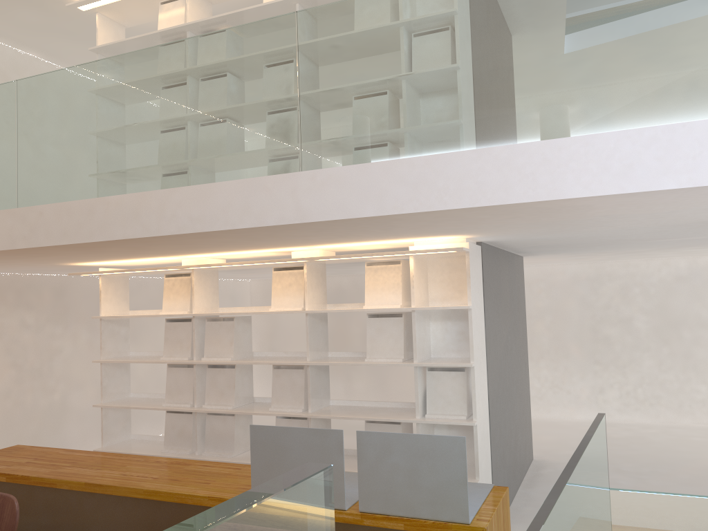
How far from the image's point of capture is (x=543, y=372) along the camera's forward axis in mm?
7327

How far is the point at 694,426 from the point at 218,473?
5.54 metres

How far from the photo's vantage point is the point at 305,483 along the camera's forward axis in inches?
18.1

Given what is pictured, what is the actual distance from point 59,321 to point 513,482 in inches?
172

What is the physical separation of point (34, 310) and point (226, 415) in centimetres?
255

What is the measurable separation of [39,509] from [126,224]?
1613 millimetres

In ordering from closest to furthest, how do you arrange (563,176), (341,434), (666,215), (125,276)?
(563,176) < (341,434) < (666,215) < (125,276)

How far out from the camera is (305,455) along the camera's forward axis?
8.64 feet

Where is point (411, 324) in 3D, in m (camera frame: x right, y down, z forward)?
(0.37, 0.38, 3.92)

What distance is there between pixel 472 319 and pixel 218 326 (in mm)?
1813

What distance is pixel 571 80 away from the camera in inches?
91.3

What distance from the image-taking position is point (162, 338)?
23.6ft

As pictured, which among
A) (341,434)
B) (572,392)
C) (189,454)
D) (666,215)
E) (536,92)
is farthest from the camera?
(572,392)

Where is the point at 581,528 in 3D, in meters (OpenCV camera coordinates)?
(0.59, 0.69, 1.60)

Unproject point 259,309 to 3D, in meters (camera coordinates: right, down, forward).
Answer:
(-0.69, 0.32, 4.47)

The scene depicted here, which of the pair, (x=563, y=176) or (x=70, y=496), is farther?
(x=70, y=496)

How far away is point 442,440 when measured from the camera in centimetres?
240

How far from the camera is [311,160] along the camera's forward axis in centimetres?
274

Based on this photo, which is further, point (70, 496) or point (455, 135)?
point (70, 496)

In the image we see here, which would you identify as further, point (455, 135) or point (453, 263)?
point (453, 263)

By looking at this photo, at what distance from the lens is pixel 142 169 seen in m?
3.12

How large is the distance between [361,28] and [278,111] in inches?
20.6

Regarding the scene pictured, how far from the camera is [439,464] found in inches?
94.6
